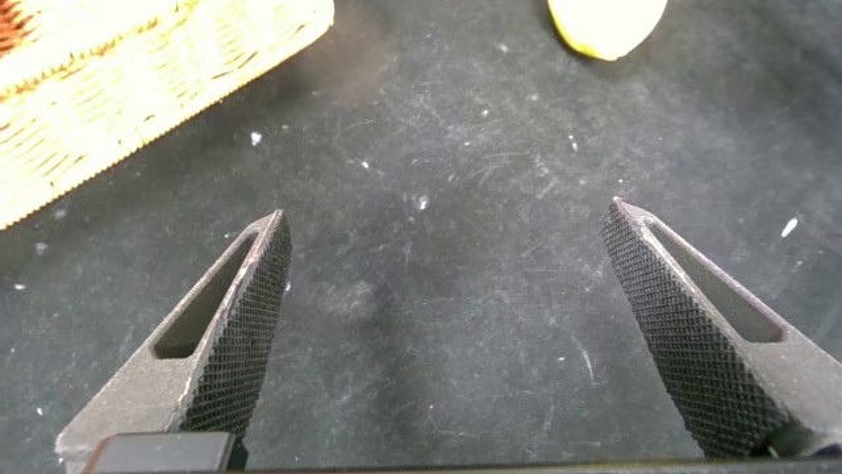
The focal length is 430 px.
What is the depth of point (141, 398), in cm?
6.7
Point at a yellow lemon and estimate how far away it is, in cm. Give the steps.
Location: (603, 26)
Opposite edges: (558, 30), (651, 30)
Size in the image = 651 − 558 = 93 px
True size ≈ 5.3 cm
Distance from the camera = focal length × true size ÷ size in the image = 430 × 5.3 ÷ 93 = 24.5 cm
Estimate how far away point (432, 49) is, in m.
0.251
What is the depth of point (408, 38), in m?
0.251
